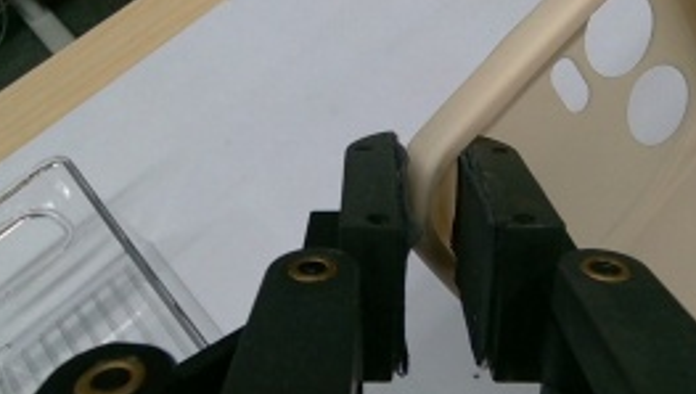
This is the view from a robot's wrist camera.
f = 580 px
nearest to cam (pixel 25,360|pixel 223,27) ... Pixel 25,360.
deeper object, pixel 308,133 vs pixel 250,38 ... Pixel 250,38.
camera-to-pixel 342,96 distance ... 338 millimeters.
d(pixel 308,133, pixel 25,360) ... 180 millimeters.
line length pixel 414,54 to pixel 96,278 ... 216 millimeters.
depth to pixel 414,54 ... 343 millimeters.
